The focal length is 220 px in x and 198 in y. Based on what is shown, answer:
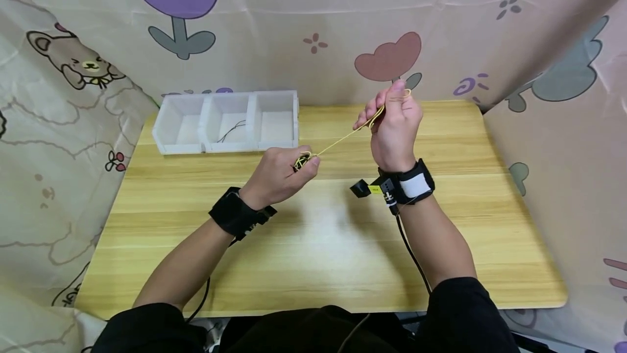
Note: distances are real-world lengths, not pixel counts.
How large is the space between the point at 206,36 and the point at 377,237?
1.901 ft

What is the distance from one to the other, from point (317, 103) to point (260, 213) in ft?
1.53

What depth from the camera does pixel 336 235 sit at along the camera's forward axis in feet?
1.67

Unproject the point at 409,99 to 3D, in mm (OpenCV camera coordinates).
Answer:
(132, -115, 298)

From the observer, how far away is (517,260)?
1.499 feet

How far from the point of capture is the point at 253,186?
0.32 metres

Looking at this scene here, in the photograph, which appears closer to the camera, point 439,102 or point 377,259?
point 377,259

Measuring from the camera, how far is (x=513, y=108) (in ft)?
1.73

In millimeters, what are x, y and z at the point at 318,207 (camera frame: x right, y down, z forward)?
(21, 82, 539)

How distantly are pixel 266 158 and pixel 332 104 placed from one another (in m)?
0.45

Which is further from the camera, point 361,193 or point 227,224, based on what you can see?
point 361,193

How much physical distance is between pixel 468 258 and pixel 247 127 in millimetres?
536

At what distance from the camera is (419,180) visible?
0.995 feet

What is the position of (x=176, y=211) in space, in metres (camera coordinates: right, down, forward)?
(-0.324, 0.093, 0.543)

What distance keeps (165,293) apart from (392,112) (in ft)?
1.35

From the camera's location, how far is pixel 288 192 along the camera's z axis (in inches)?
12.37

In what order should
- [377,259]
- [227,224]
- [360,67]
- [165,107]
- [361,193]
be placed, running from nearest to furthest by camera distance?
[227,224]
[361,193]
[377,259]
[360,67]
[165,107]

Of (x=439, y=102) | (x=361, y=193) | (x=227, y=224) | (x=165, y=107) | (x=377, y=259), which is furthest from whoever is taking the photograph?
(x=439, y=102)

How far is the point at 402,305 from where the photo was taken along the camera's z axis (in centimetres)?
44.1

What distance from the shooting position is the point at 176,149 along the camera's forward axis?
1.907 feet

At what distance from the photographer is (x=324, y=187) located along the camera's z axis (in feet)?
1.84

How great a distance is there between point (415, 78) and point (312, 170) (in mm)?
489
